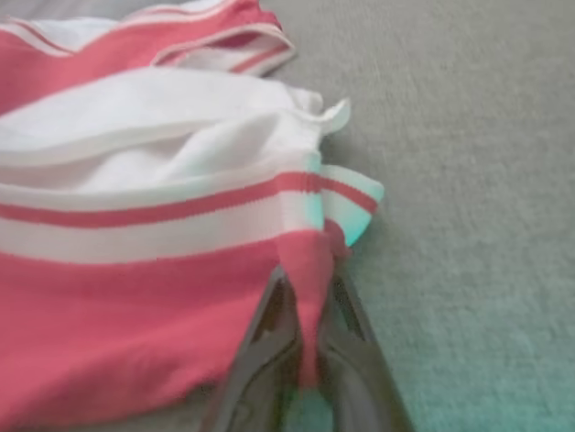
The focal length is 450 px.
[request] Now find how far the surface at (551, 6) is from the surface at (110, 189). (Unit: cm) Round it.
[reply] 19 cm
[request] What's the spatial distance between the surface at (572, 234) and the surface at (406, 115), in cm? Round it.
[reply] 6 cm
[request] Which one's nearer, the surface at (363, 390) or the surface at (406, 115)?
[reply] The surface at (363, 390)
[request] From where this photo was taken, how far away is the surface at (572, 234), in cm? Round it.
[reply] 10 cm
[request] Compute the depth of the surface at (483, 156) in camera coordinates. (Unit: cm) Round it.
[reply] 13 cm
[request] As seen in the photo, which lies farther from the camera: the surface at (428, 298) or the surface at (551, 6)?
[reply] The surface at (551, 6)
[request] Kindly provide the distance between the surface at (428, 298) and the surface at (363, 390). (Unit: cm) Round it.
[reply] 4 cm
